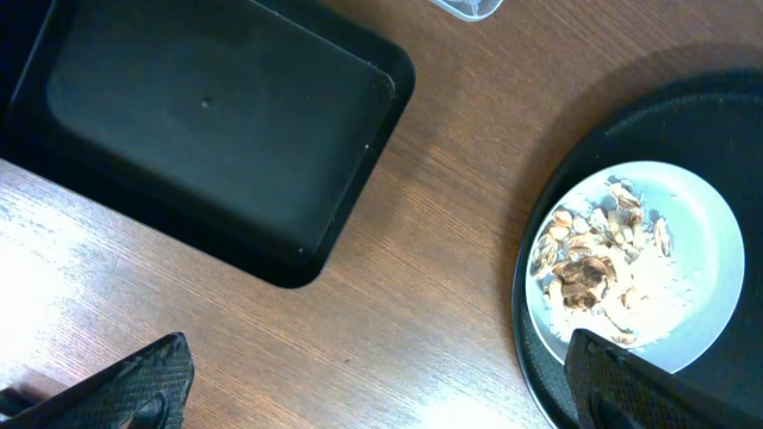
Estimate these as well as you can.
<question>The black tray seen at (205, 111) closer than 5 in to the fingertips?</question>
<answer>No.</answer>
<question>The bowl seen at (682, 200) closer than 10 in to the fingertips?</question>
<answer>No.</answer>
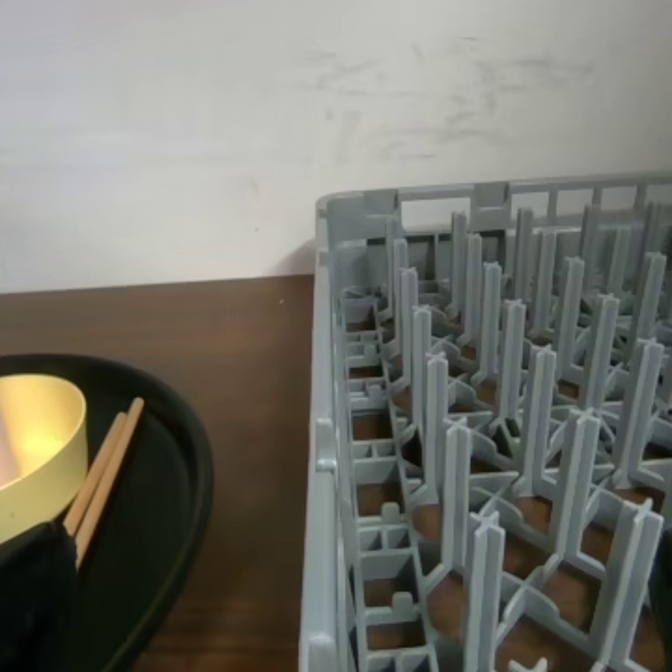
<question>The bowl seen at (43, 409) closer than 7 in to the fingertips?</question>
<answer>No.</answer>
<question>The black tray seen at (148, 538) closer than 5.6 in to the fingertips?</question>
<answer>No.</answer>
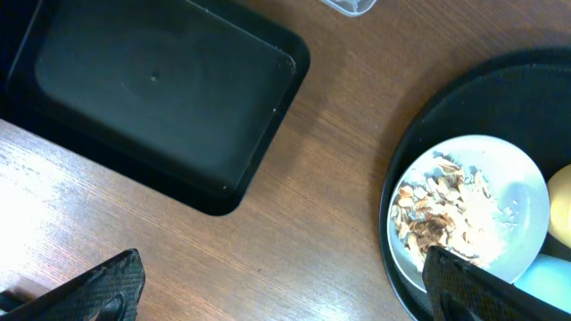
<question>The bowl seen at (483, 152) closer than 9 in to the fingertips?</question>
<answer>No.</answer>
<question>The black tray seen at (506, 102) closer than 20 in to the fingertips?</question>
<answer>Yes.</answer>
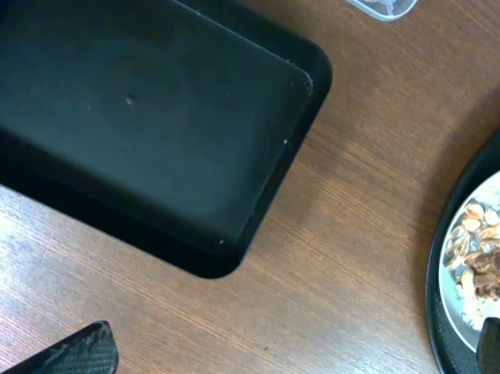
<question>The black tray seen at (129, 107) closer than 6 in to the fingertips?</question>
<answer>No.</answer>
